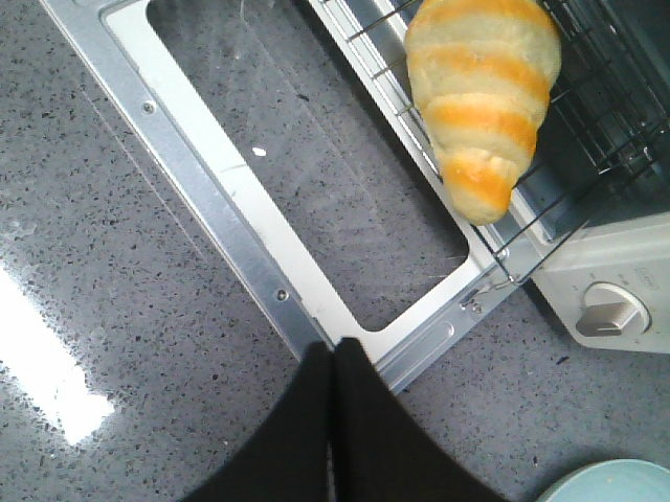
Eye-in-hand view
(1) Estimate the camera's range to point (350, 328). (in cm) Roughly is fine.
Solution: around 29 centimetres
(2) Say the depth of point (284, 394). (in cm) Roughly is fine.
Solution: around 9 centimetres
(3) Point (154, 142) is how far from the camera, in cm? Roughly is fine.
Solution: around 27 centimetres
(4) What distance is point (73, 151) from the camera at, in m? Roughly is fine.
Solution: around 0.29 metres
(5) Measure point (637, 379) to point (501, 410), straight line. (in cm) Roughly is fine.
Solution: around 12 centimetres
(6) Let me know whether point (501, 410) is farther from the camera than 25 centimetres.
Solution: yes
